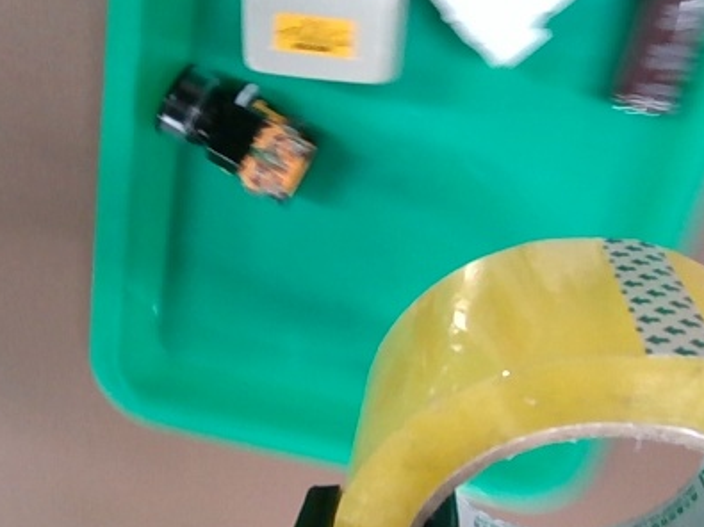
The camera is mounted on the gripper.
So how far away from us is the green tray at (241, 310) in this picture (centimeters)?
37 centimeters
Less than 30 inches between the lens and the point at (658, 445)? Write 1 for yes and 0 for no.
1
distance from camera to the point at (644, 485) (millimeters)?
382 millimeters
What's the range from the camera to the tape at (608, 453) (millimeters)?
376 millimeters
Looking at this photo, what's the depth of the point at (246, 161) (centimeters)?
31 centimeters
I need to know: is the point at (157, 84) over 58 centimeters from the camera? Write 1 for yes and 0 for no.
0
